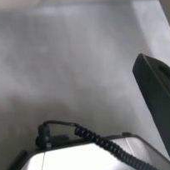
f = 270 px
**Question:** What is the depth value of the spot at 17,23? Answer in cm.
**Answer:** around 70.1cm

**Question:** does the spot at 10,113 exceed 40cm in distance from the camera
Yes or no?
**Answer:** yes

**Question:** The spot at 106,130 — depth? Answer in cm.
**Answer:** around 80.2cm

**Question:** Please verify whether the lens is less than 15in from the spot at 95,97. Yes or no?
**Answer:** no

